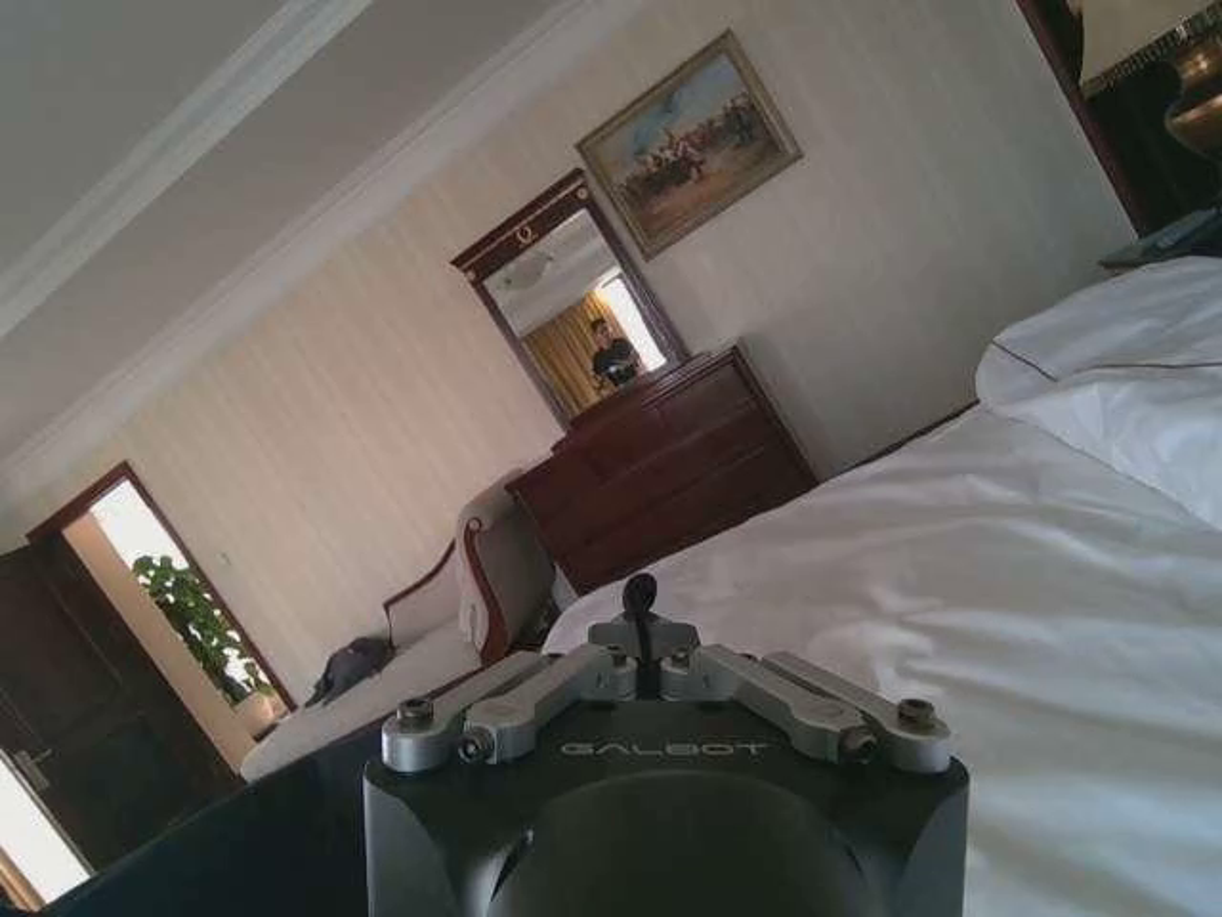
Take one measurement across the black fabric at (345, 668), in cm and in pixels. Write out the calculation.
True size: about 43.1 cm
Edges: (315, 687), (388, 642)
Size in the image = sqrt((388 - 315)^2 + (687 - 642)^2) = 86 px
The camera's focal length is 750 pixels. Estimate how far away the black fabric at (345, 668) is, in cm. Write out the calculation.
Distance = focal length * true size / size in the image = 750 * 43.1 / 86 = 375.9 cm
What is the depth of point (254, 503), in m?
4.141
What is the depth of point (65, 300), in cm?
301.7
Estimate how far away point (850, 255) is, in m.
3.237
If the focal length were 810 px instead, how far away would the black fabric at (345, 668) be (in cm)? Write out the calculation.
Distance = focal length * true size / size in the image = 810 * 43.1 / 86 = 405.9 cm
